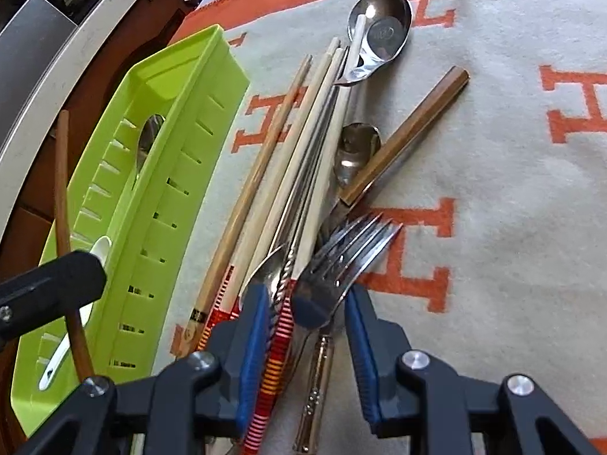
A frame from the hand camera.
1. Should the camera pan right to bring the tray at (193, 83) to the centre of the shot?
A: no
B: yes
A
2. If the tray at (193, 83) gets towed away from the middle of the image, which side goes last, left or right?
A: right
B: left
A
